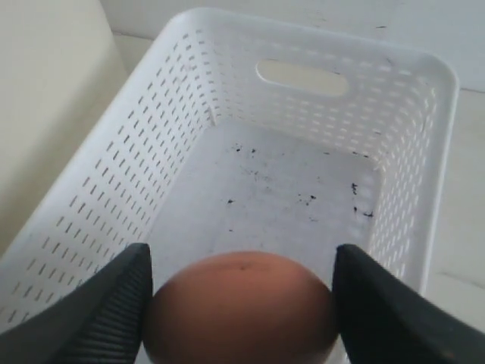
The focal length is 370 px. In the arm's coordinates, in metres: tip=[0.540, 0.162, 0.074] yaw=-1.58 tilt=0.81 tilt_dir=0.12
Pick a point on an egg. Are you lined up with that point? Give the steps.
Egg: at (243, 307)
Where the gripper would land if lowered vertically: (246, 272)
Offset right in the image ≈ 0.001 m
Offset up in the image ≈ -0.013 m
Image right, in the arm's axes = (cos(yaw), sin(yaw)) = (cos(-1.58), sin(-1.58)) = (-0.009, -1.000)
Image up, in the arm's axes = (-sin(yaw), cos(yaw)) = (1.000, -0.009)
Move = offset right × image right + offset up × image up = 0.001 × (-0.009, -1.000) + (-0.013) × (1.000, -0.009) = (-0.013, -0.001) m
Target = tip + move = (0.540, 0.162) + (-0.013, -0.001) = (0.527, 0.161) m
Length of the move = √((-0.013)² + (-0.001)²) = 0.013 m
Lined up (within 0.02 m)? 0.013 < 0.02, so yes
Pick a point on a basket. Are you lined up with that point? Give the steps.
Basket: at (226, 148)
Where the gripper would land if lowered vertically: (246, 272)
Offset right in the image ≈ -0.025 m
Offset up in the image ≈ 0.105 m
Image right, in the arm's axes = (cos(yaw), sin(yaw)) = (cos(-1.58), sin(-1.58)) = (-0.009, -1.000)
Image up, in the arm's axes = (-sin(yaw), cos(yaw)) = (1.000, -0.009)
Move = offset right × image right + offset up × image up = -0.025 × (-0.009, -1.000) + 0.105 × (1.000, -0.009) = (0.105, 0.024) m
Target = tip + move = (0.540, 0.162) + (0.105, 0.024) = (0.645, 0.186) m
Length of the move = √(0.105² + 0.024²) = 0.108 m
Lined up (within 0.02 m)? 0.108 ≥ 0.02, so no
